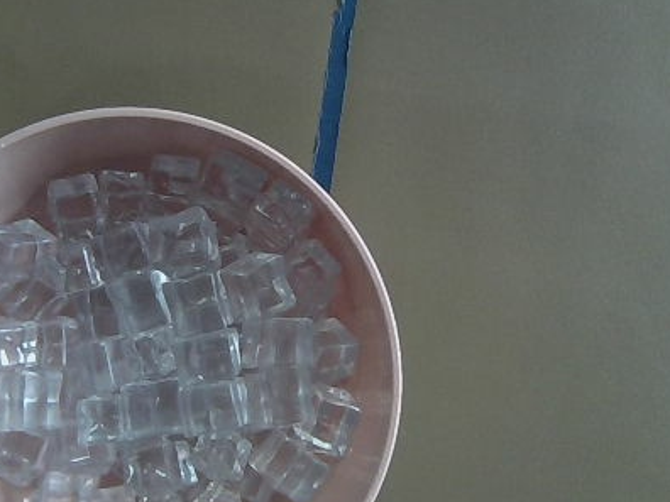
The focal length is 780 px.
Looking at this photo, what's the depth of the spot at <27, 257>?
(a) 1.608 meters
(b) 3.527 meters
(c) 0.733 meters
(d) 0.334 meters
d
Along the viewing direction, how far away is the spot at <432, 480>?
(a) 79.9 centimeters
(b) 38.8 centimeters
b
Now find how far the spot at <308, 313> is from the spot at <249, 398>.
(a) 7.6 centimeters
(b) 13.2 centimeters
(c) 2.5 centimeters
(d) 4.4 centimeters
d
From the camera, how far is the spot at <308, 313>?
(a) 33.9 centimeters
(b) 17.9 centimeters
a
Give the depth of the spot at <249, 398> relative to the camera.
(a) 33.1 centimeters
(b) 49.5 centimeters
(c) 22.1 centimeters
a
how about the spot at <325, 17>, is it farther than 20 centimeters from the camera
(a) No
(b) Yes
b
